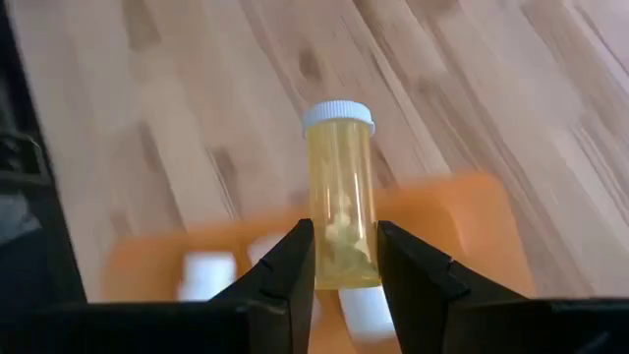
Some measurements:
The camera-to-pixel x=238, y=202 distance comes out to 26.9 centimetres.
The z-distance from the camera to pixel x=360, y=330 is 20.3 centimetres.
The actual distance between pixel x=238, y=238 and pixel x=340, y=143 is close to 18.2 centimetres.
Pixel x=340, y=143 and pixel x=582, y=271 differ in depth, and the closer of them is pixel x=340, y=143.
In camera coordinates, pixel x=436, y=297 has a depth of 6.2 centimetres.
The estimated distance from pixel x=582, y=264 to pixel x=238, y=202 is 27.2 centimetres.
